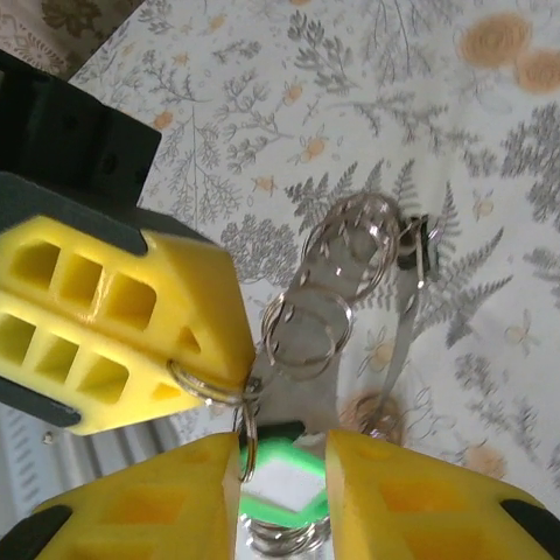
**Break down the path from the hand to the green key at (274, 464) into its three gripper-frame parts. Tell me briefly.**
Move the gripper 0.002 metres left, 0.016 metres down and 0.012 metres forward.

